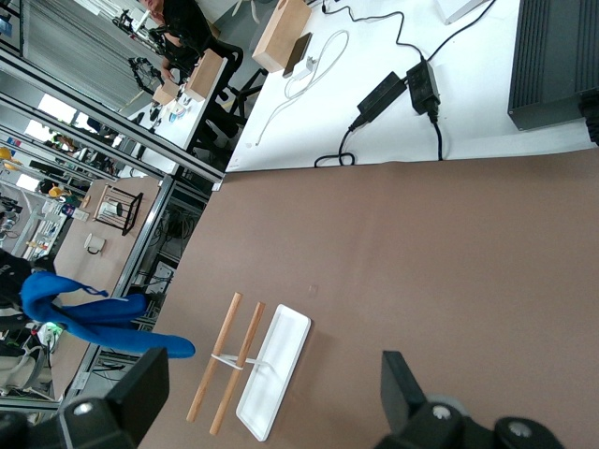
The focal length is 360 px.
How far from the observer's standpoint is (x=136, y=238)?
1783 millimetres

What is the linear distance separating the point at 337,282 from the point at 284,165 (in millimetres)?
439

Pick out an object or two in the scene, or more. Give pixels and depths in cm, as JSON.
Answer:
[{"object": "towel", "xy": [89, 313], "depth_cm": 47.8}, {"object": "rack", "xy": [241, 361], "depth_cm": 63.6}]

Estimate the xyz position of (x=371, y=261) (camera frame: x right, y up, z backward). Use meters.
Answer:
(0.124, -0.064, -0.650)

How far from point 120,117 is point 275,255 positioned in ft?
2.125

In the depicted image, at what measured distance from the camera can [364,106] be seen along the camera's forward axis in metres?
0.808

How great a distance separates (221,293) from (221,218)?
27.7 cm

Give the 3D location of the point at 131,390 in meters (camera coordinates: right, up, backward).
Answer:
(-0.056, -0.054, -0.117)

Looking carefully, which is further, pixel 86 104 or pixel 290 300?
pixel 86 104

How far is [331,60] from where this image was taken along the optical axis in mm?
1051

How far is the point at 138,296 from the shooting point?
20.32 inches

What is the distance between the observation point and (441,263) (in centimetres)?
54.8

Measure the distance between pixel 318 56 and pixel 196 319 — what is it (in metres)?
0.873

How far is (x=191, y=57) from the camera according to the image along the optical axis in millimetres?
2113

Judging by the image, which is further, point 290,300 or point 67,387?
point 67,387

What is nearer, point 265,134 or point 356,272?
point 356,272

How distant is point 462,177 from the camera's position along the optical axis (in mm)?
580

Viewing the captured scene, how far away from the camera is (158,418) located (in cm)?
97.2
